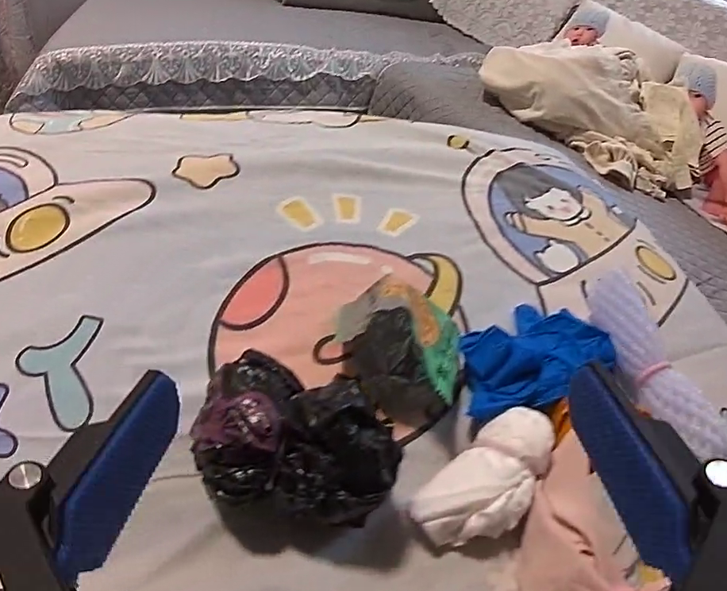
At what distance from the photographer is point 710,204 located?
33.10 inches

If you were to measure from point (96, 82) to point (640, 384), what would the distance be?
1.217 metres

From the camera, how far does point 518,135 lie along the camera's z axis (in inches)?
35.87

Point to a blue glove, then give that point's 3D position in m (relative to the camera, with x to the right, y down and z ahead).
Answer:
(532,360), at (0.087, 0.035, 0.243)

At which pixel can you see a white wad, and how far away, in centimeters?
[492,479], 18.8 centimeters

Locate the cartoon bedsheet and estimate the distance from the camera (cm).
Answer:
[55,268], 25.8 cm

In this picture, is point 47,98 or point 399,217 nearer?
point 399,217

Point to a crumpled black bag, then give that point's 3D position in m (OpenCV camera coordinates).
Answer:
(294,447), at (-0.025, 0.054, 0.167)

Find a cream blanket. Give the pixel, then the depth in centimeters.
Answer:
[603,94], 87.2 centimeters

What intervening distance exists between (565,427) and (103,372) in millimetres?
227

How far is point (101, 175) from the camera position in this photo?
1.094ft

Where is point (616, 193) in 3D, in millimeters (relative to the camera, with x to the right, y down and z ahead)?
(473, -180, 811)

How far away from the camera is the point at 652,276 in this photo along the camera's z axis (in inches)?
14.41

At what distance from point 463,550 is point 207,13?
161.5cm

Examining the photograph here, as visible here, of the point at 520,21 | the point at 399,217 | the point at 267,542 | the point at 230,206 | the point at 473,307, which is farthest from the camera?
the point at 520,21

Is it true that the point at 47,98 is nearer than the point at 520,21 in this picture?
Yes

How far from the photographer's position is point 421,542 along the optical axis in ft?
0.625

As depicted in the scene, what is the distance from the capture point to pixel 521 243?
0.370 meters

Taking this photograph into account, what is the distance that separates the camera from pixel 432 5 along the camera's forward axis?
1843 millimetres

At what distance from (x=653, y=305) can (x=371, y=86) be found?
1092mm

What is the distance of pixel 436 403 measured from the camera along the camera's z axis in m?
0.218

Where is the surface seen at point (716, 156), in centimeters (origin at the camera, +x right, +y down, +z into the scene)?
(76.5, -27.5, 82.3)
